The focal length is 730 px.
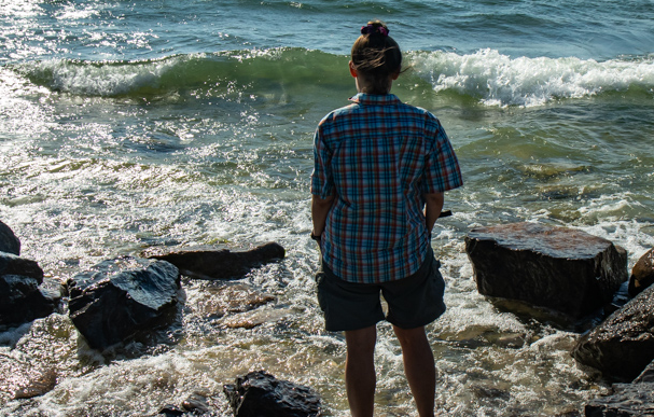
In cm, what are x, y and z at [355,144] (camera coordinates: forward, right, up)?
(306, 12, 27)

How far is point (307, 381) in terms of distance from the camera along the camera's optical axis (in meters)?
4.25

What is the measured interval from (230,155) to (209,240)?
261 cm

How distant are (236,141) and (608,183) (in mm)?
4564

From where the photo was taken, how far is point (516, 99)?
11.5 m

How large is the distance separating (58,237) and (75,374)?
218 centimetres

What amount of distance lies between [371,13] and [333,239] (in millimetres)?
15172

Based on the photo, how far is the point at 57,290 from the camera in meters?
5.28

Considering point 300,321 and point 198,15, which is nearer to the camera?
point 300,321

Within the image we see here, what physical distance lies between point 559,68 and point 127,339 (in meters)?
9.70

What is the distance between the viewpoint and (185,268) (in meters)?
5.68

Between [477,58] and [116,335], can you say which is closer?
[116,335]

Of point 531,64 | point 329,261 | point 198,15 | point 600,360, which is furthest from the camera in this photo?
point 198,15

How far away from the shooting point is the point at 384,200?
312 cm

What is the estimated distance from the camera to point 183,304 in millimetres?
5219

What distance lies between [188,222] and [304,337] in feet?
7.77

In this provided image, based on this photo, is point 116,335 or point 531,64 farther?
point 531,64

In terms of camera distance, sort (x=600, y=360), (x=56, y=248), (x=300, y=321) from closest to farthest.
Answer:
(x=600, y=360), (x=300, y=321), (x=56, y=248)

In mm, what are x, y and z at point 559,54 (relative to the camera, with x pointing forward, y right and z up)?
(13716, 4478, 2968)

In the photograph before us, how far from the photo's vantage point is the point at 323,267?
3.41 meters

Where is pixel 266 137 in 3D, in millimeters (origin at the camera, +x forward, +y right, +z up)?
(9633, -775, 926)

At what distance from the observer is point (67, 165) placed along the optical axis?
8.18 metres

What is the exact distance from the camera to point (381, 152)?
306 cm
